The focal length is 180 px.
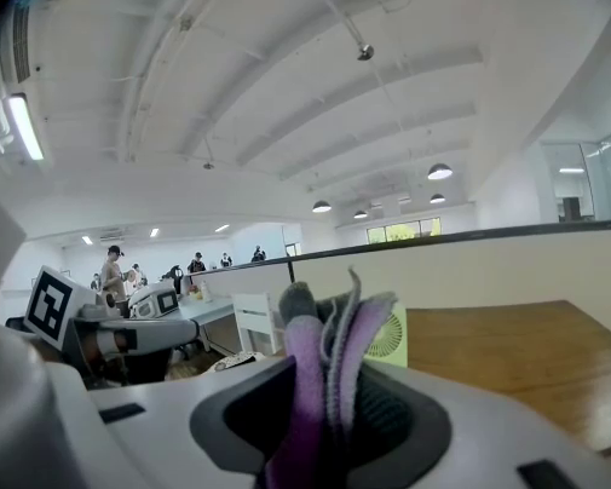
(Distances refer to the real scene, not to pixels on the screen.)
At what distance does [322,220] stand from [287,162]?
2425mm

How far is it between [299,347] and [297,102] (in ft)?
12.764

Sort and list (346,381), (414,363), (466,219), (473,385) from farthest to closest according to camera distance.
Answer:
(466,219), (414,363), (473,385), (346,381)

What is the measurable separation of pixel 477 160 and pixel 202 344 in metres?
6.654

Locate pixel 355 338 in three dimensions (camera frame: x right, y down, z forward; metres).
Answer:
(0.025, 0.048, 0.083)

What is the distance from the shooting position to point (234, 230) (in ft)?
20.672

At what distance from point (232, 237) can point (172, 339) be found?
22.085 feet

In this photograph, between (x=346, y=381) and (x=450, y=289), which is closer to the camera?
(x=346, y=381)

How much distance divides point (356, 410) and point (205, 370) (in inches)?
88.25

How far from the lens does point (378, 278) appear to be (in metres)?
0.736

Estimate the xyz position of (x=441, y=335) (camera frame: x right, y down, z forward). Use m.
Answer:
(0.391, 0.259, 0.402)

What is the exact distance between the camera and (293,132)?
361.0 cm

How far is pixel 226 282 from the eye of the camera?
1535 millimetres

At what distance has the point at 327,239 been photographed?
6213 mm

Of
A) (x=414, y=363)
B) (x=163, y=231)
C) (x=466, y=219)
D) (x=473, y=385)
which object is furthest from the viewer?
(x=163, y=231)

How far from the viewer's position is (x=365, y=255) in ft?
2.525

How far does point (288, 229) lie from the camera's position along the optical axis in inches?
240.84

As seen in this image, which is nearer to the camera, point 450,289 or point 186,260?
point 450,289

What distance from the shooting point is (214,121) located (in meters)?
2.900

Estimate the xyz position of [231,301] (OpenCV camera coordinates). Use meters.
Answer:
(-0.599, 0.447, 1.377)

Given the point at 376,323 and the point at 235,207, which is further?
the point at 235,207

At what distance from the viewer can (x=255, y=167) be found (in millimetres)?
4592

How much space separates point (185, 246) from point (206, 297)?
5.010m
